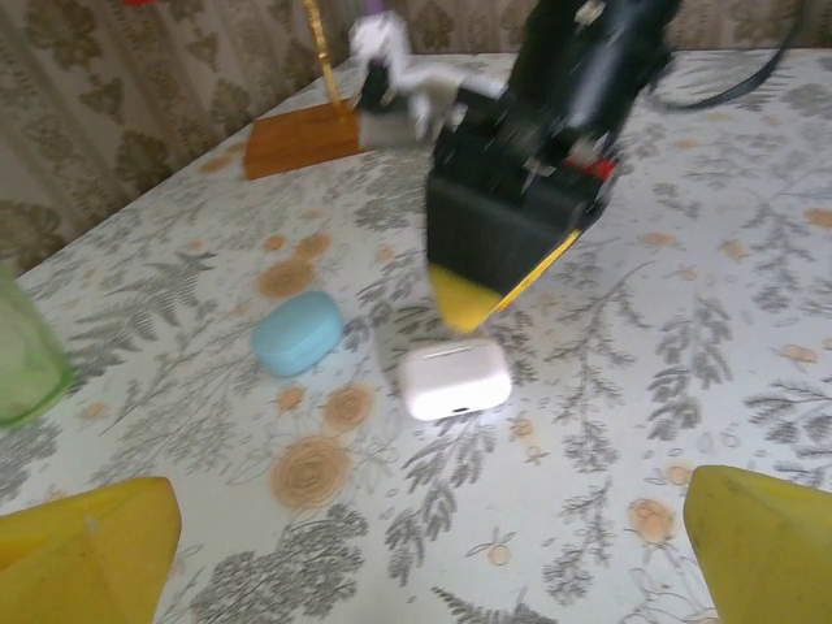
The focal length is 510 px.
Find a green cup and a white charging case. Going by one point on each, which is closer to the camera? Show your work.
Green cup: pixel (35, 371), depth ≈ 31.5 cm
White charging case: pixel (455, 377), depth ≈ 26.2 cm
Compare the depths: 26.2 < 31.5
Closer: white charging case
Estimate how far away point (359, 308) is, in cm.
34.7
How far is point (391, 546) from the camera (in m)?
0.23
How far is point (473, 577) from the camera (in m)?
0.21
